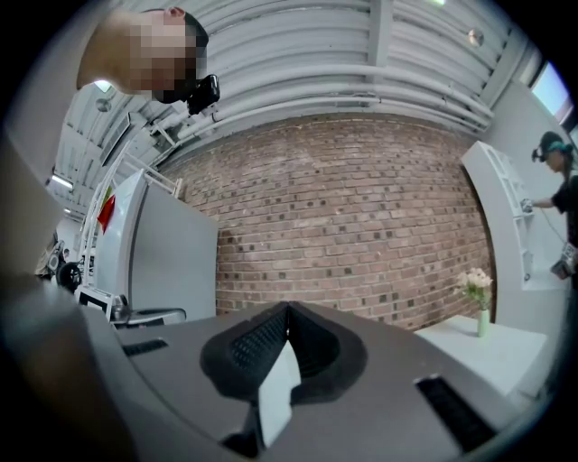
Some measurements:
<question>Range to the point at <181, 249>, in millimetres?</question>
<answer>526 millimetres</answer>
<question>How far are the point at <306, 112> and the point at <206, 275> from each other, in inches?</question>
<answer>64.2 inches</answer>
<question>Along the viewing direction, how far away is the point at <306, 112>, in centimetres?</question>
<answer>110.3 centimetres</answer>
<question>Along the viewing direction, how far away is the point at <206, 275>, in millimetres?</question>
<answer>674 millimetres</answer>
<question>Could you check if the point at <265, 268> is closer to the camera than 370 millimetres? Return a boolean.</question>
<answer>false</answer>
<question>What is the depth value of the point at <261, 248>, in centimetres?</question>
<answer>81.5 centimetres</answer>
